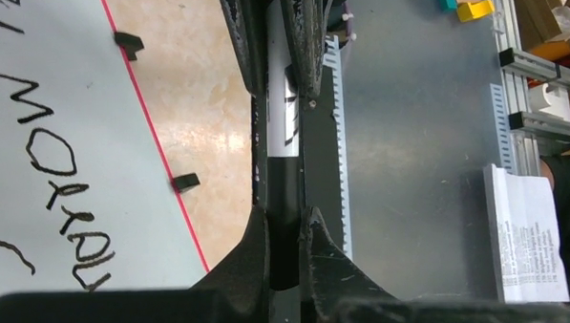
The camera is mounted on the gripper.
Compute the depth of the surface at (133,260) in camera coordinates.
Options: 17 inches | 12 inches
12 inches

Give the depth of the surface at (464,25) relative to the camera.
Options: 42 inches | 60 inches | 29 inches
29 inches

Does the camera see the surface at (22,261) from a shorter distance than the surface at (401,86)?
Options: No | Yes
Yes

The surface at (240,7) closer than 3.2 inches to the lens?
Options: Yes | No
No

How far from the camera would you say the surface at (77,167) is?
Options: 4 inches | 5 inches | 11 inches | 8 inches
11 inches

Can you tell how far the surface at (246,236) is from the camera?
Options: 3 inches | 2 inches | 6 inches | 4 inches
4 inches

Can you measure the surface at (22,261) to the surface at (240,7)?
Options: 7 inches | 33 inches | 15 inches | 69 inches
7 inches

